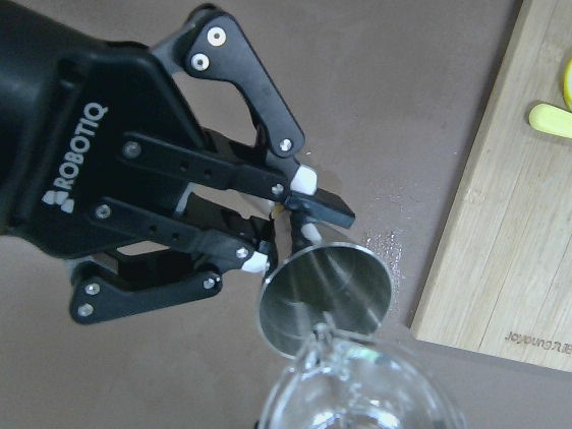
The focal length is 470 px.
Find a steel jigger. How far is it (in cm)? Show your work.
Pixel: (326, 289)
Endpoints: (266, 274), (382, 321)
Apparent size = sqrt((382 - 266)^2 + (321 - 274)^2) = 125 px
Real size: about 5.1 cm
Distance from the camera = focal length * real size / apparent size = 470 * 5.1 / 125 = 19.2 cm
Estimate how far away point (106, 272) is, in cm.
18.1
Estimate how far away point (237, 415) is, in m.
0.458
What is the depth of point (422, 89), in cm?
40.1
